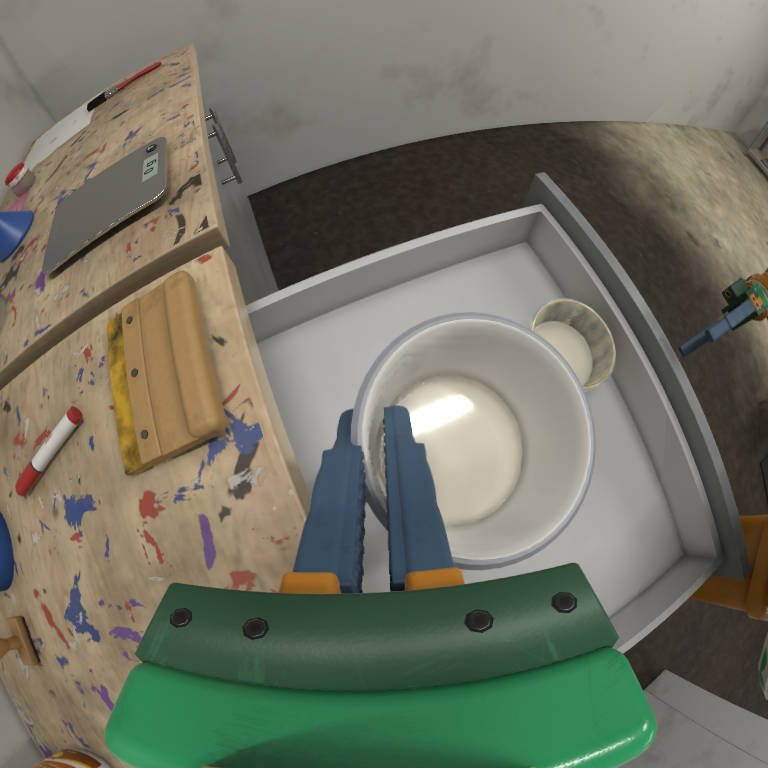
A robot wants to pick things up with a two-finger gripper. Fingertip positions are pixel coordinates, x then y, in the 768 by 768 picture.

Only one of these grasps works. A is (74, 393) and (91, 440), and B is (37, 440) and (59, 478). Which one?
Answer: B

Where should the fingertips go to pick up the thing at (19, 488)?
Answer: [[41, 434], [56, 481]]

